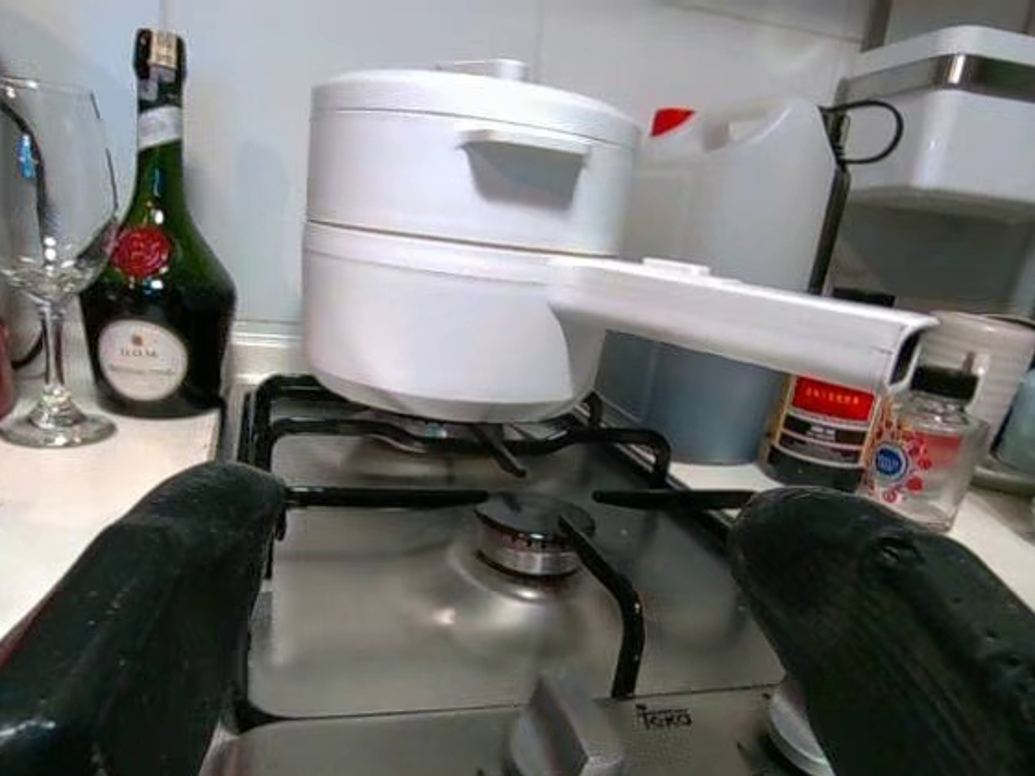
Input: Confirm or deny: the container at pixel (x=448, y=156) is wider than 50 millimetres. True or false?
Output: True
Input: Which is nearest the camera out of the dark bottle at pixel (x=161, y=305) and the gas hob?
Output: The gas hob
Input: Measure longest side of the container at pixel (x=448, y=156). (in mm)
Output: 176 millimetres
